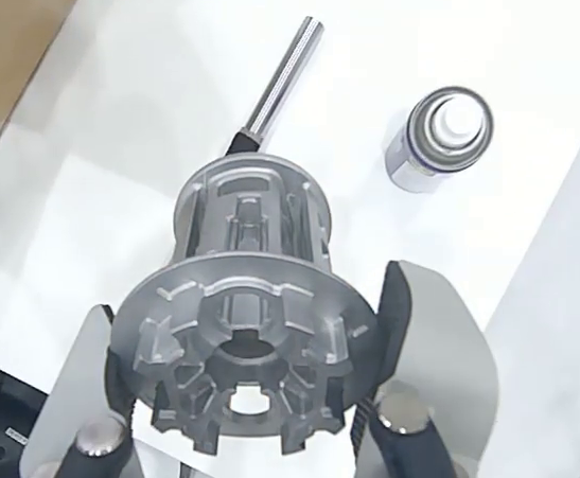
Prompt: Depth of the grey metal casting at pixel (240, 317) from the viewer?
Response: Around 0.099 metres.

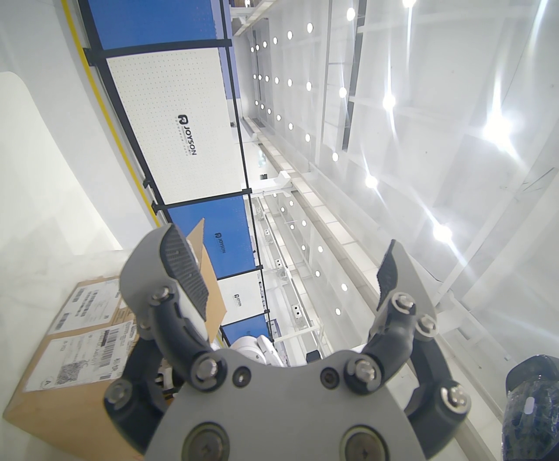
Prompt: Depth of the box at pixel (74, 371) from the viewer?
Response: Around 0.221 metres.

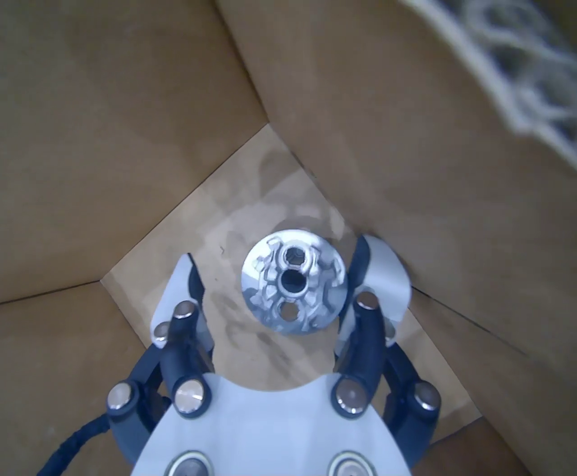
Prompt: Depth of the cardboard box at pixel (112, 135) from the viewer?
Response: Around 0.096 metres.

